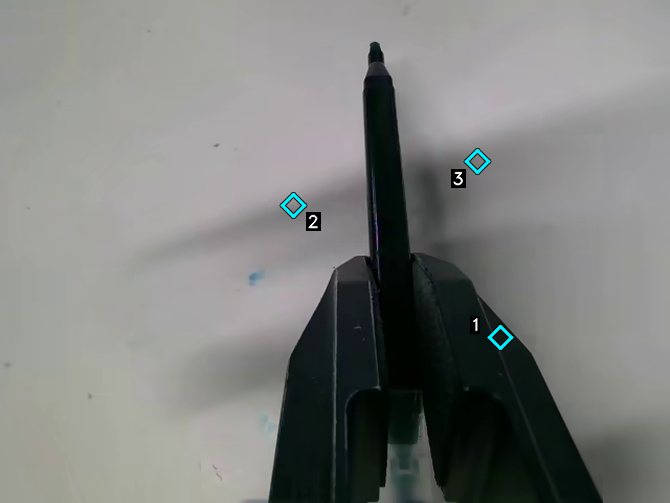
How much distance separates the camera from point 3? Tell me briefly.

The z-distance from the camera to point 3 is 13.1 centimeters.

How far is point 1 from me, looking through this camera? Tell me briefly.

Along the camera's viewing axis, point 1 is 6.6 centimeters out.

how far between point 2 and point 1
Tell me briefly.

distance from point 2 to point 1 is roughly 7.8 centimeters

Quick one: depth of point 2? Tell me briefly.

Point 2 lies at roughly 12.7 centimeters from the camera.

